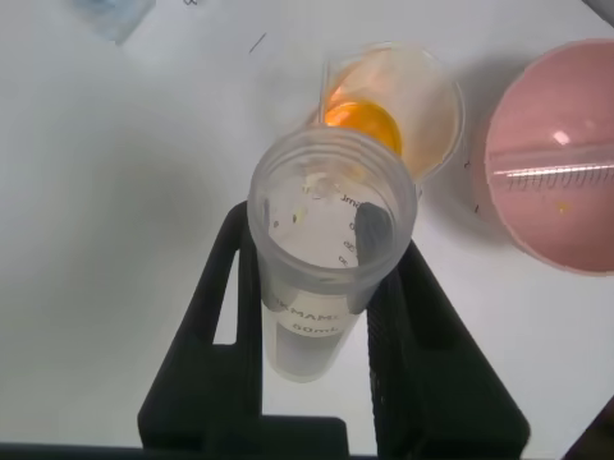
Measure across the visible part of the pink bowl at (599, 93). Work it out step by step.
Physical span ~ 14.5 cm
Opposite edges: (580, 42), (580, 271)
Apparent span = 271 - 42 = 229 px
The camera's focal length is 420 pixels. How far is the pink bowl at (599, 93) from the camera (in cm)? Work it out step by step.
Depth = focal length * physical span / apparent span = 420 * 14.5 / 229 = 26.6 cm
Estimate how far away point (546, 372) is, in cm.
33.6
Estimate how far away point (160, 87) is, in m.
0.32
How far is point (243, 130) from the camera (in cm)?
32.4
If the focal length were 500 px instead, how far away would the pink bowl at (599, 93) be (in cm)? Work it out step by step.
Depth = focal length * physical span / apparent span = 500 * 14.5 / 229 = 31.7 cm
